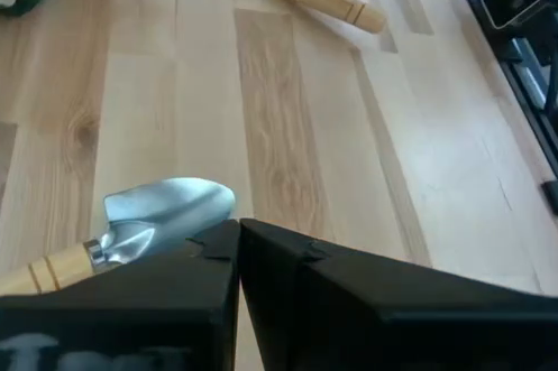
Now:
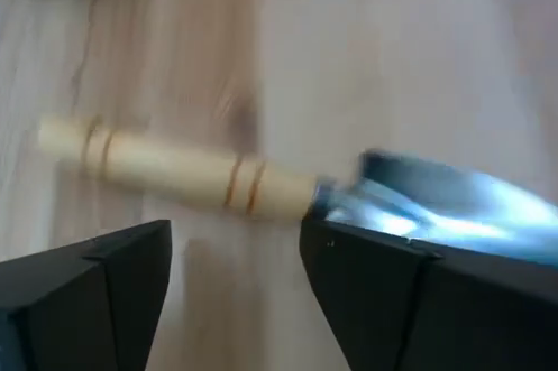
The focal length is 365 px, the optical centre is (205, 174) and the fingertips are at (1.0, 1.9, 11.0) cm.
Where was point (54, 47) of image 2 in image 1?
out of view
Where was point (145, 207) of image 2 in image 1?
[4, 200]
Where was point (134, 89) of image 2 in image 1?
[8, 104]
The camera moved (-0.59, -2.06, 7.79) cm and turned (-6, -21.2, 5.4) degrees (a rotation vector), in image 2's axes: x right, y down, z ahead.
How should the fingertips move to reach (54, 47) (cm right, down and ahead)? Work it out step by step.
Match in image 1: out of view, so can't triangulate
Depth ≈ 16.4 cm
Right of the camera = (x - centre x) × depth / focal length = (54 - 205) × 16.4 / 365 = -6.8 cm
Down from the camera = (y - centre y) × depth / focal length = (47 - 174) × 16.4 / 365 = -5.7 cm
From the fingertips = (right, down, depth) - fingertips = (-6.8, -5.7, 16.4) - (1.0, 1.9, 11.0) = (-7.8, -7.6, 5.4) cm
Would the fingertips close on that exact spot? no
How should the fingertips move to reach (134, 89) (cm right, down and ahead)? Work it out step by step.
Match in image 1: (8, 104)
Lens distortion: small, but the shift is too small to rely on once the turn is undone
Depth ≈ 14.9 cm
Right of the camera = (x - centre x) × depth / focal length = (134 - 205) × 14.9 / 365 = -2.9 cm
Down from the camera = (y - centre y) × depth / focal length = (89 - 174) × 14.9 / 365 = -3.5 cm
From the fingertips = (right, down, depth) - fingertips = (-2.9, -3.5, 14.9) - (1.0, 1.9, 11.0) = (-3.9, -5.4, 3.9) cm
Would the fingertips close on that exact spot? no
